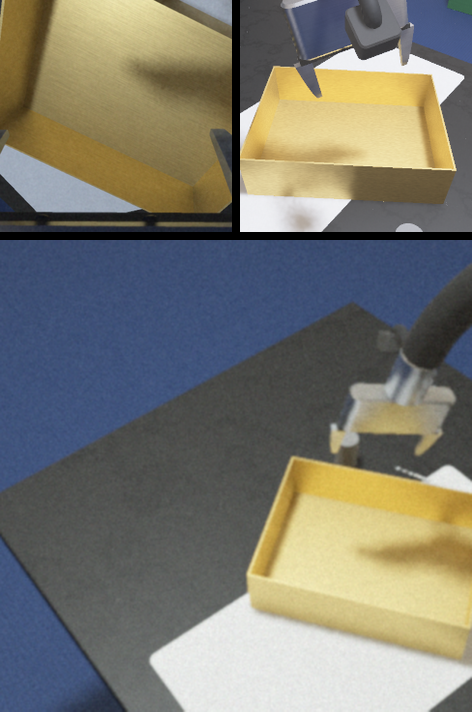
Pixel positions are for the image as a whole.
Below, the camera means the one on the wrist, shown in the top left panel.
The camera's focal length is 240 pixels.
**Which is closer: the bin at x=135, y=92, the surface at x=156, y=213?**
the surface at x=156, y=213

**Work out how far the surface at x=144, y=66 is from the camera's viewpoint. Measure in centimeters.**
28.1 centimeters

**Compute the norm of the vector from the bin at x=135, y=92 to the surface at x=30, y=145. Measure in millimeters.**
146 millimeters

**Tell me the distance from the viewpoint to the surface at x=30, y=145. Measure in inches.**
12.0 inches

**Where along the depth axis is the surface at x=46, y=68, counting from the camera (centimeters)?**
31.2 centimeters

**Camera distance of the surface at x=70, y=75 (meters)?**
0.310 meters

